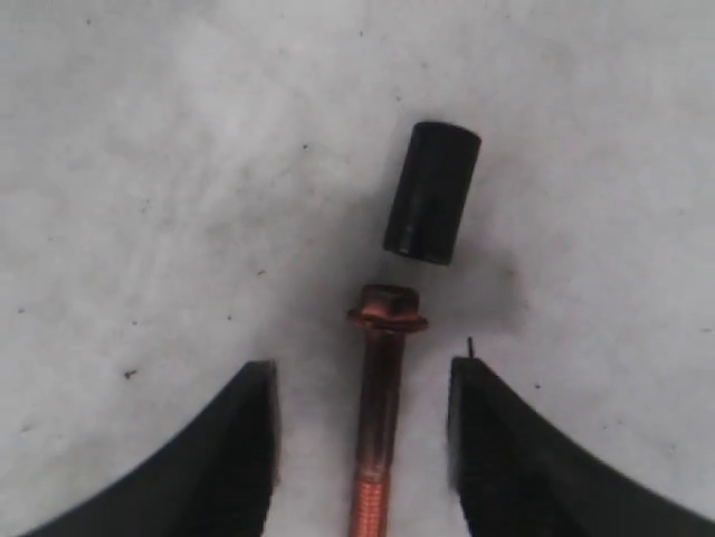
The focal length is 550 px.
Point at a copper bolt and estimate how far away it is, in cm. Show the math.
Position in the image: (385, 312)
Edges: (388, 285), (388, 505)
Size in pixels = 505 - 285 = 220 px
Real size ≈ 6.1 cm
Distance from the camera = focal length × real size / size in pixels = 550 × 6.1 / 220 = 15.2 cm
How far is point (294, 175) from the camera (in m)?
0.160
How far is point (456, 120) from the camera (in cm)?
16.8
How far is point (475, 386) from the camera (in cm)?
10.0
